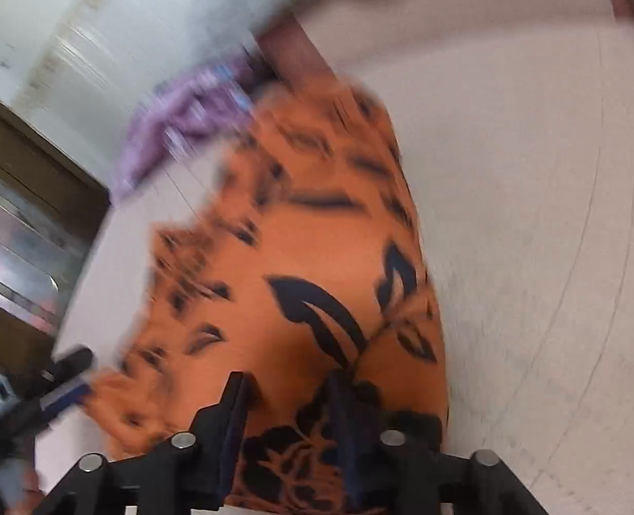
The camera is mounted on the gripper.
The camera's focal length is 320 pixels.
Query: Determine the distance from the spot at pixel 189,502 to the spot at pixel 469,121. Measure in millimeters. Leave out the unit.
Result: 339
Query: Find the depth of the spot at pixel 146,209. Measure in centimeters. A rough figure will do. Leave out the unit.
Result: 50
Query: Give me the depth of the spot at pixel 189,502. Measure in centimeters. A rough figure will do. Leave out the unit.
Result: 5
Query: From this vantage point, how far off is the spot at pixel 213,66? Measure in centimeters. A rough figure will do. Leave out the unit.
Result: 47
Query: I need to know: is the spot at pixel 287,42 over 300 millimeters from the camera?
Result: yes
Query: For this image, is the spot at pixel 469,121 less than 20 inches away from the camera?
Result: yes
